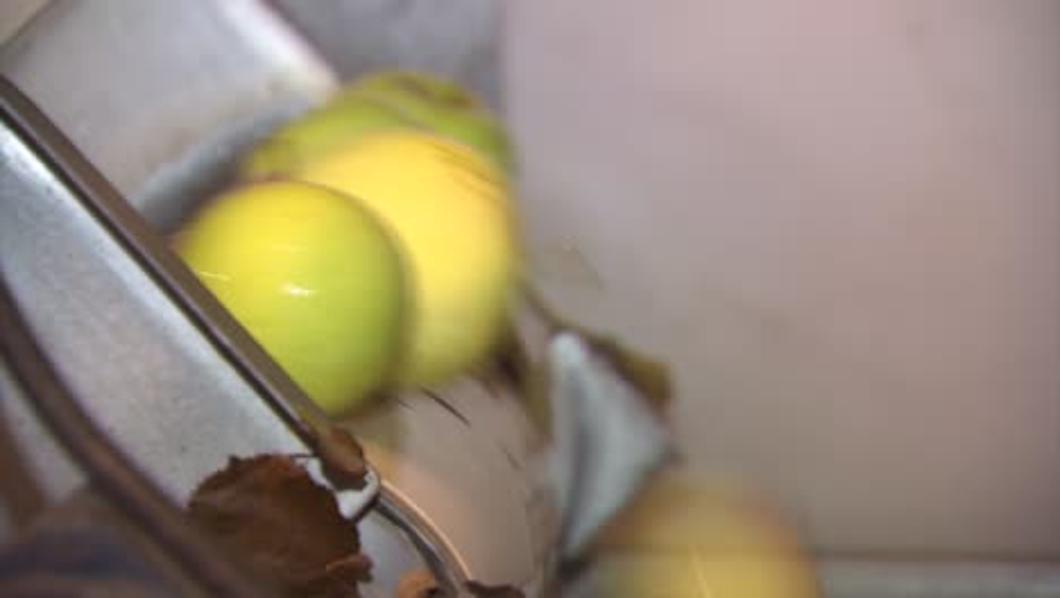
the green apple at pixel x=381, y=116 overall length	6.8 centimetres
